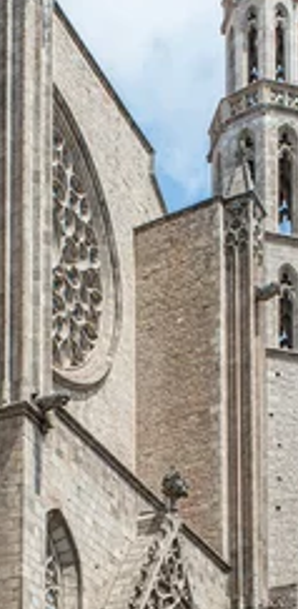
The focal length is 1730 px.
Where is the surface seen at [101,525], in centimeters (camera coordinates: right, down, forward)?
(-66, 305, 2384)

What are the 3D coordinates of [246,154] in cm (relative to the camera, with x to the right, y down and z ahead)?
(222, -340, 3982)

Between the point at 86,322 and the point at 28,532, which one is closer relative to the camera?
the point at 28,532

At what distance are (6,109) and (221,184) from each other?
1972 centimetres

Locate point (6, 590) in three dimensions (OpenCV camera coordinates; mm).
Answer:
(-1659, 3305, 19922)

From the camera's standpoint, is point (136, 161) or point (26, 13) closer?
point (26, 13)

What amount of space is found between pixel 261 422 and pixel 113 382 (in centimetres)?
319

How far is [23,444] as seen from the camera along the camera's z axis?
20459 mm

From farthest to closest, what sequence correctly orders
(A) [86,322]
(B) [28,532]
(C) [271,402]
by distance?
(C) [271,402]
(A) [86,322]
(B) [28,532]

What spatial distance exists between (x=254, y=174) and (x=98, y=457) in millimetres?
17048

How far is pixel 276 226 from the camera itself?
3970 centimetres

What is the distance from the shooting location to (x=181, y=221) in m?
32.2

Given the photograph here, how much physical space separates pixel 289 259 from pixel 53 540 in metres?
17.6

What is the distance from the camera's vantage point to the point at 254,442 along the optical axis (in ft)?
101

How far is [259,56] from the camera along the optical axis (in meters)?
41.5

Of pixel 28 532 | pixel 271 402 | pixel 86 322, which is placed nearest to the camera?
pixel 28 532

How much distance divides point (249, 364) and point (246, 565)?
3664 millimetres

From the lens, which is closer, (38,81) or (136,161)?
(38,81)

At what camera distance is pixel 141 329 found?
31554 mm

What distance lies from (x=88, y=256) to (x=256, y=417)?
4236 millimetres

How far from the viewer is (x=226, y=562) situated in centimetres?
2968

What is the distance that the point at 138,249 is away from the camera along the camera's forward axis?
1270 inches

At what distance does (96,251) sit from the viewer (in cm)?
3030
